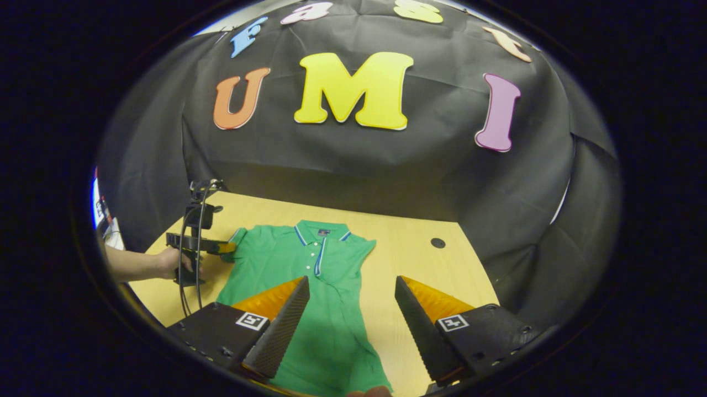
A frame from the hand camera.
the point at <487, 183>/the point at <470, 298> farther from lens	point at <487, 183>
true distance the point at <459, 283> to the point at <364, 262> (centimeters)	28.6
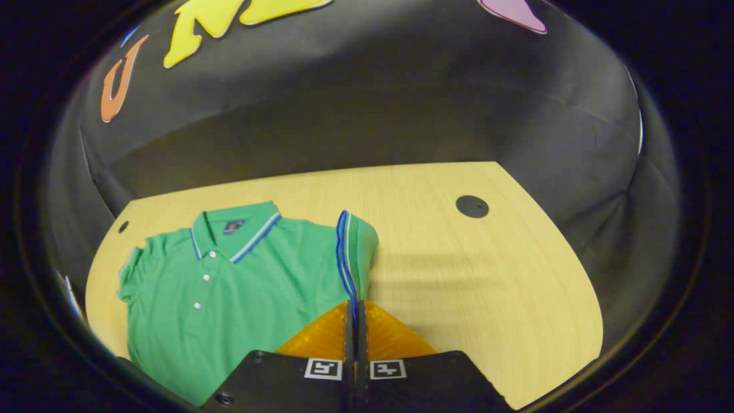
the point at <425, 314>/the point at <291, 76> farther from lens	point at <291, 76>
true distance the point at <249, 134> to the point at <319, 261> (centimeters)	27.0
